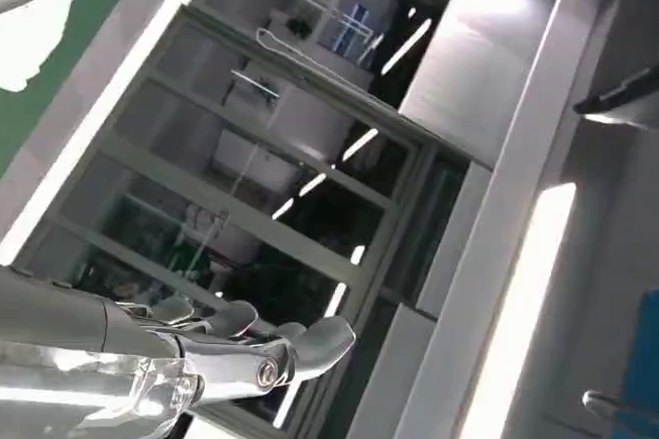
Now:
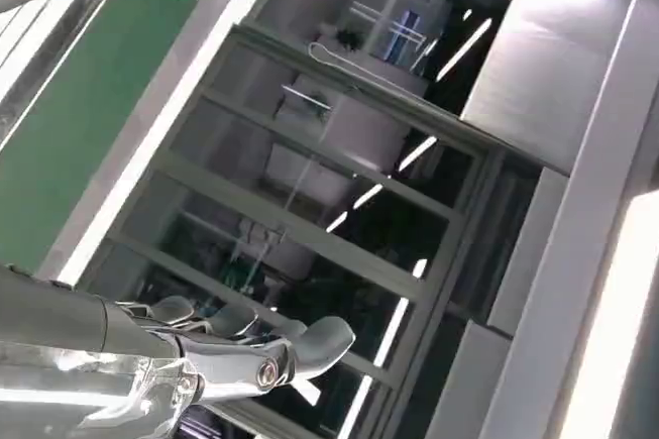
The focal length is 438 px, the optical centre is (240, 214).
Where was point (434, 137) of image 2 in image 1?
[376, 130]
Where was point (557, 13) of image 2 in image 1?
[488, 18]
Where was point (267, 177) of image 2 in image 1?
[215, 162]
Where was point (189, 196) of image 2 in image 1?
[133, 179]
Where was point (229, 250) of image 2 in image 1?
[174, 235]
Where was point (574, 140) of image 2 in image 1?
[499, 138]
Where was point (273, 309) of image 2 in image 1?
[219, 294]
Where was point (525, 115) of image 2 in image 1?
[457, 112]
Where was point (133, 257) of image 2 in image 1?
[73, 240]
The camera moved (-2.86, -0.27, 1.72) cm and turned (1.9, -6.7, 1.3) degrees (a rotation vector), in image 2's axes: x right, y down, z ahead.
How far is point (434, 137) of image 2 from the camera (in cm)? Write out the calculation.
In image 1: (376, 130)
Lens distortion: small
Corrected for the turn = (376, 130) rotated by (-1.9, 6.7, -1.3) degrees = (432, 138)
Disparity in x = 432 - 434 = -2 px, too small to triangulate
Depth by eye ~ 371.5 cm
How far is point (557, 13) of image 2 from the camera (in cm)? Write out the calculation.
In image 1: (488, 18)
Lens distortion: small
Corrected for the turn = (488, 18) rotated by (-1.9, 6.7, -1.3) degrees = (551, 14)
Disparity in x = 551 - 557 = -6 px, too small to triangulate
Depth by eye ~ 391.0 cm
